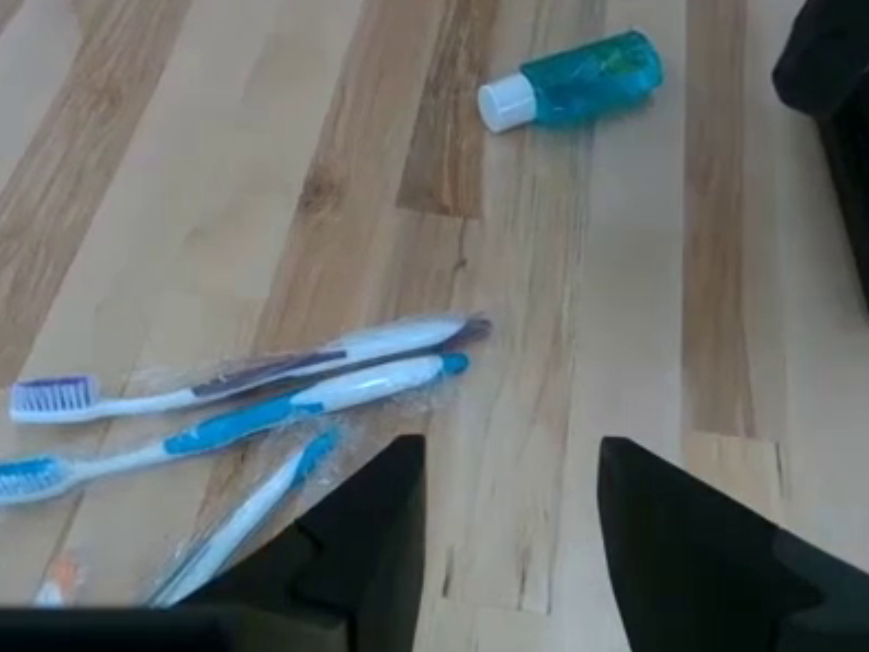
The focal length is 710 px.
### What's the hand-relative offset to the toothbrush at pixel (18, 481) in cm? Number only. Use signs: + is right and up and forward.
-16.1, -7.8, 11.9

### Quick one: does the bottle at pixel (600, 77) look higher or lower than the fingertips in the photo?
higher

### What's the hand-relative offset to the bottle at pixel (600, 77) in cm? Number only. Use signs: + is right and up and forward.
6.4, 5.5, 26.8

